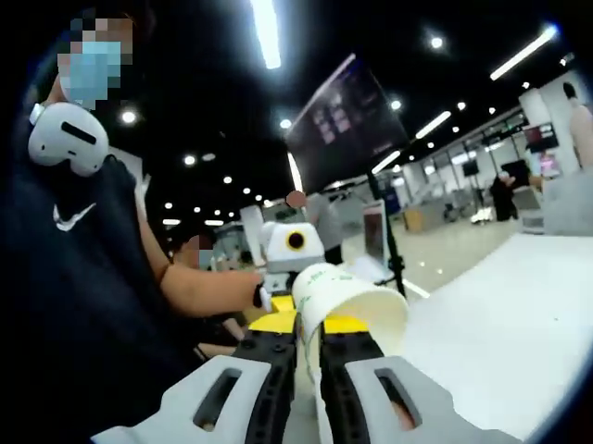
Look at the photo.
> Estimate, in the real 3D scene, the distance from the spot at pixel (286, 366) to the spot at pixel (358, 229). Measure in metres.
about 6.57 metres
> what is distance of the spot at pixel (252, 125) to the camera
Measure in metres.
about 2.69 metres
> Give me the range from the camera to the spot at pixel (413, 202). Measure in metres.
about 5.14 metres
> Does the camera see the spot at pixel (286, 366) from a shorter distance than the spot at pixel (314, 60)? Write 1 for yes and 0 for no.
1
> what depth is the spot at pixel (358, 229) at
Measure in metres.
about 6.39 metres
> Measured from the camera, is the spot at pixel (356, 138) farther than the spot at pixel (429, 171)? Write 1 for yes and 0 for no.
0
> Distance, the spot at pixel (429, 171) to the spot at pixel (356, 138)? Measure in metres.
about 5.55 metres
